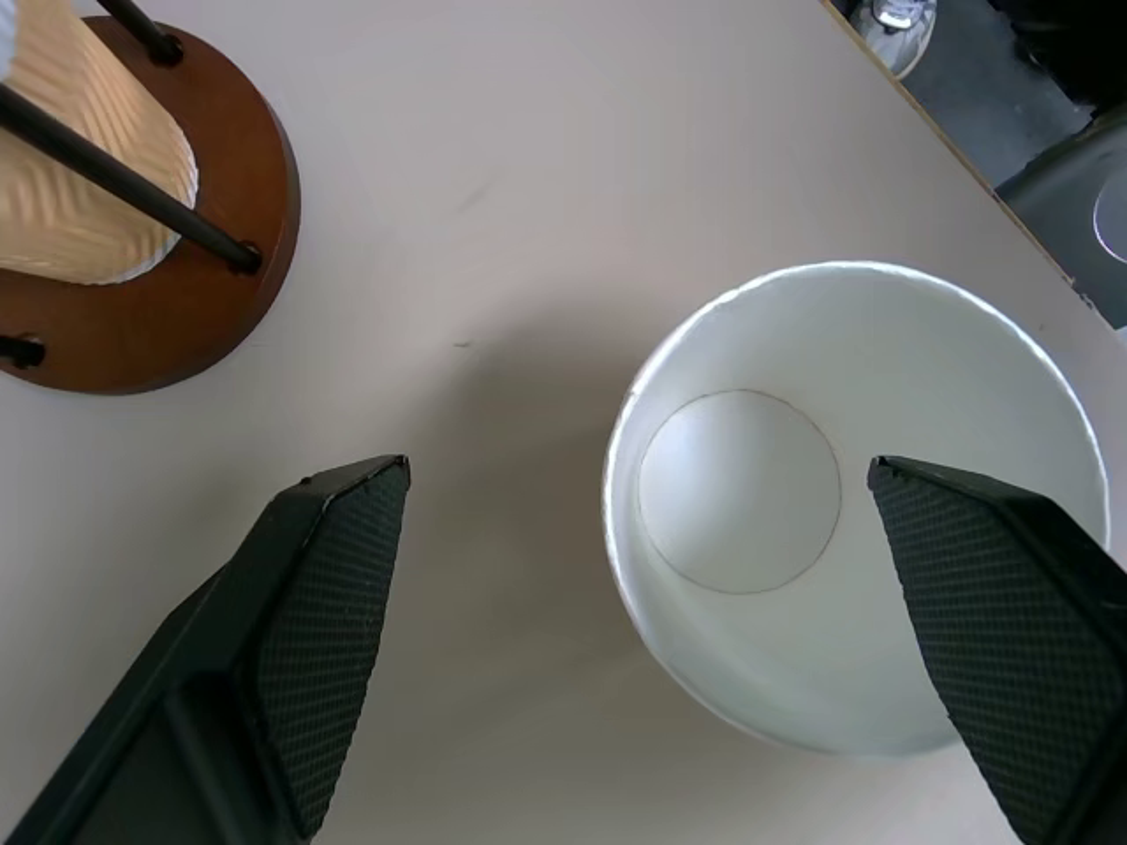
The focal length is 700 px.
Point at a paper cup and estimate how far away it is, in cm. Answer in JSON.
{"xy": [749, 546], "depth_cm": 18.7}
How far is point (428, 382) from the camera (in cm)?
19.3
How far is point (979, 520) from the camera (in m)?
0.078
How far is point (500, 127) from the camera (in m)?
0.204
